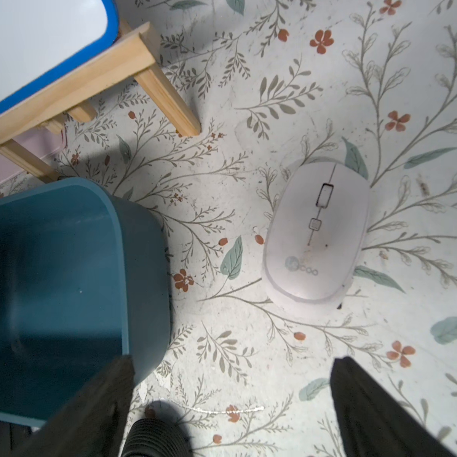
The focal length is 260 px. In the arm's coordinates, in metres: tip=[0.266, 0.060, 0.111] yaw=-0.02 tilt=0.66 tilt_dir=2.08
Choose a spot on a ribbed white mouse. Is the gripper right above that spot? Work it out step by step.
Ribbed white mouse: at (318, 227)
Going straight down, the gripper lands at: (287, 310)
Offset right in the picture ≈ 0.025 m
Offset up in the picture ≈ 0.056 m
Picture right, in the arm's axes = (cos(yaw), sin(yaw)) = (cos(-0.02), sin(-0.02)) = (1.000, -0.020)
Picture up, in the arm's axes = (-sin(yaw), cos(yaw)) = (0.020, 1.000)
Move = offset right · picture right + offset up · picture up = 0.025 · (1.000, -0.020) + 0.056 · (0.020, 1.000) = (0.026, 0.056) m
Target = tip + move = (0.266, 0.060) + (0.026, 0.056) = (0.292, 0.116) m
Length of the move = √(0.026² + 0.056²) = 0.062 m
Lined up (within 0.02 m)? 0.062 ≥ 0.02, so no
